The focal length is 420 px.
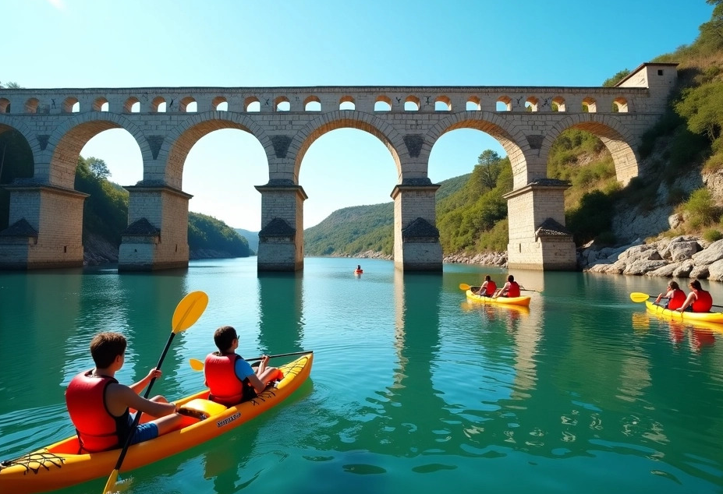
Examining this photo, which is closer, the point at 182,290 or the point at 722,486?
the point at 722,486

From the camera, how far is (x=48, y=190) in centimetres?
2304

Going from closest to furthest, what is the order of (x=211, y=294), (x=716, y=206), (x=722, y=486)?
1. (x=722, y=486)
2. (x=211, y=294)
3. (x=716, y=206)

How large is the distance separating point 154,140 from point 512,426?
24.4 metres

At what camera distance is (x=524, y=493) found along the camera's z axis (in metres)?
2.77

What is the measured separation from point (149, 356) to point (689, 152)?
26.5 metres

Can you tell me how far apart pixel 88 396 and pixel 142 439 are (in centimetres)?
59

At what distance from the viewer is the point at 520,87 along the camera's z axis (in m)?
24.2

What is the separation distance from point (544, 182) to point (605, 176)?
32.7 ft

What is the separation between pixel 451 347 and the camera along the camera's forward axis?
653 centimetres

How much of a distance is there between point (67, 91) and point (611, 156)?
33.9 m

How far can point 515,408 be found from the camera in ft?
13.6

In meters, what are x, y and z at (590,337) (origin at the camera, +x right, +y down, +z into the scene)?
(3.81, 1.52, 7.20)

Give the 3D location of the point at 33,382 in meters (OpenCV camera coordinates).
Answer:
(-3.78, 1.56, 4.76)

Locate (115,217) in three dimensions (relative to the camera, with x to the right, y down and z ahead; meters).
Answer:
(-27.38, -3.28, 45.91)

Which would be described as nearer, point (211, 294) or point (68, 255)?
point (211, 294)

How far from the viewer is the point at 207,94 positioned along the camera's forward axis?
77.3 feet

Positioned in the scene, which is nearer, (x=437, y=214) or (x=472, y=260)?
(x=472, y=260)

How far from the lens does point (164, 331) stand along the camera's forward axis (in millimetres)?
7368

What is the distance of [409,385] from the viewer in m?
4.80

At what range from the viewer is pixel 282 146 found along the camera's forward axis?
2315cm

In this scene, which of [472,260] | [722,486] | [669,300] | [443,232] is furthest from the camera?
[443,232]

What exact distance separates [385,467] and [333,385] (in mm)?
1875
